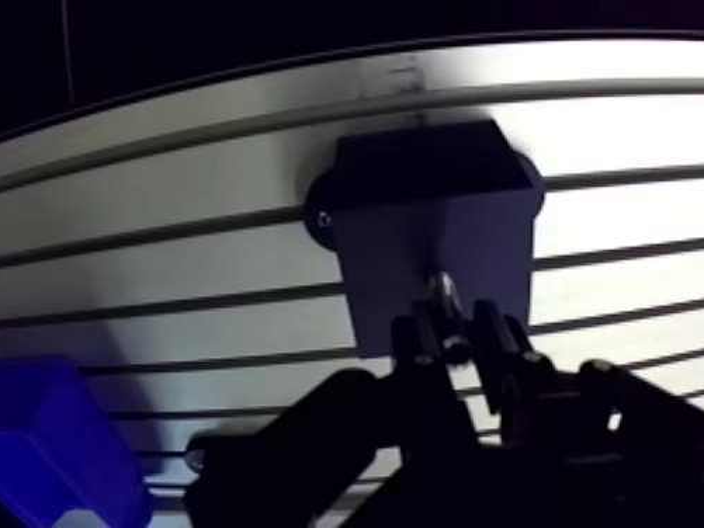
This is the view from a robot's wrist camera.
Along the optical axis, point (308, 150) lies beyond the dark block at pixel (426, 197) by 62 millimetres.
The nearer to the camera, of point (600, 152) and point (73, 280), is point (600, 152).
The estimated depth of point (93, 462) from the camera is 337 millimetres.
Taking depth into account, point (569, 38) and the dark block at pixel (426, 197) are 110 millimetres apart.
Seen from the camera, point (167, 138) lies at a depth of 254 millimetres.
